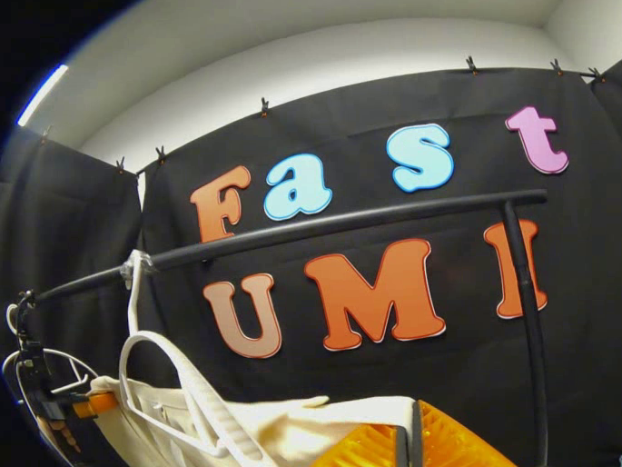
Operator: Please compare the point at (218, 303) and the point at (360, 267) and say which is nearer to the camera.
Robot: The point at (360, 267), it seems.
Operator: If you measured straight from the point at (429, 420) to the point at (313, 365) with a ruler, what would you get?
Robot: It comes to 85.8 centimeters.
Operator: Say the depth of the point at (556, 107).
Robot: About 70.3 centimeters from the camera.
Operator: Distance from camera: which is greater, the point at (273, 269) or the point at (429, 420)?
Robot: I think the point at (273, 269).
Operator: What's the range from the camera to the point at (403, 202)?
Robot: Depth: 82.9 centimeters.
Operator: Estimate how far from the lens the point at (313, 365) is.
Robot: The depth is 85.6 centimeters.
